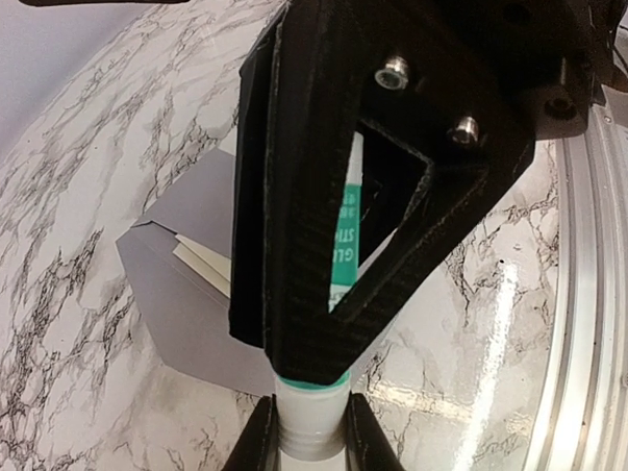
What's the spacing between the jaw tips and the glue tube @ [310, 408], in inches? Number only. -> 0.6
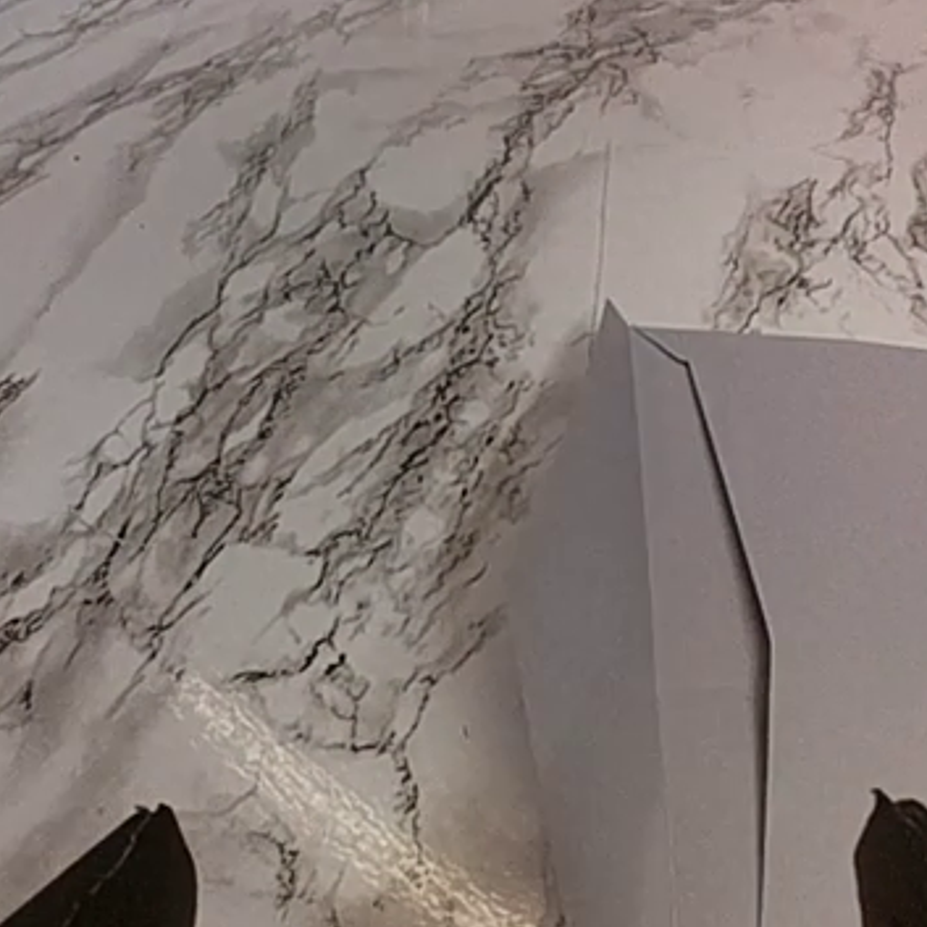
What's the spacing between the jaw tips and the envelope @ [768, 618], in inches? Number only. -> 5.7
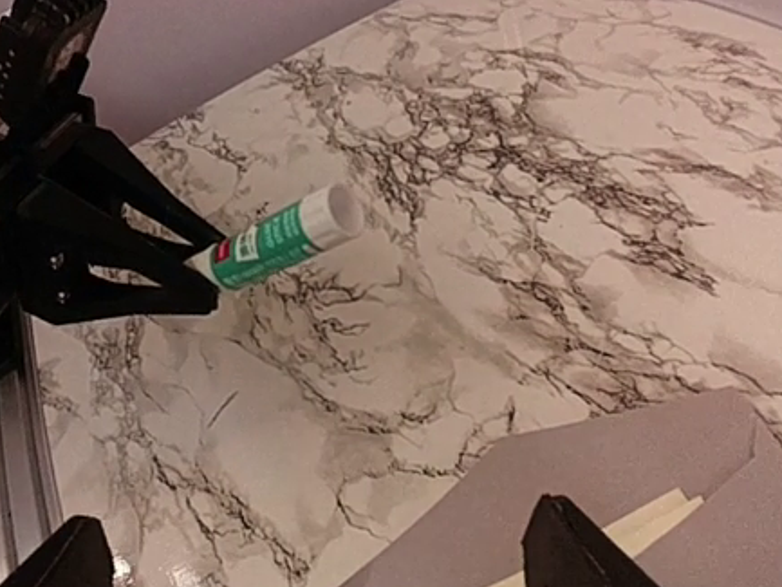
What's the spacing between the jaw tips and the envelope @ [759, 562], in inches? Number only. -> 9.1
